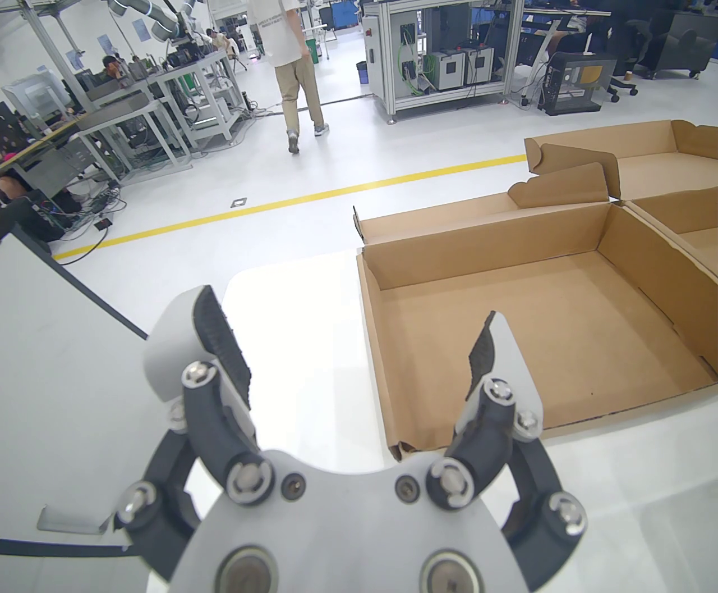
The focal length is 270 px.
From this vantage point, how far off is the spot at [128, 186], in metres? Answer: 2.64 m, roughly.
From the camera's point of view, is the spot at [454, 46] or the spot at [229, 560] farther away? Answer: It's the spot at [454, 46].
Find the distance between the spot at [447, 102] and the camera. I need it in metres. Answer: About 2.56 m.
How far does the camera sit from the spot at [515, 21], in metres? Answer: Looks like 1.96 m.
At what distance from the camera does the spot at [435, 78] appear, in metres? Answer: Looks like 2.30 m.
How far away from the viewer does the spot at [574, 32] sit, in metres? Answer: Looks like 1.99 m.
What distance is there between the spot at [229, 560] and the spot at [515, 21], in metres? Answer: Straight line: 3.31 m.
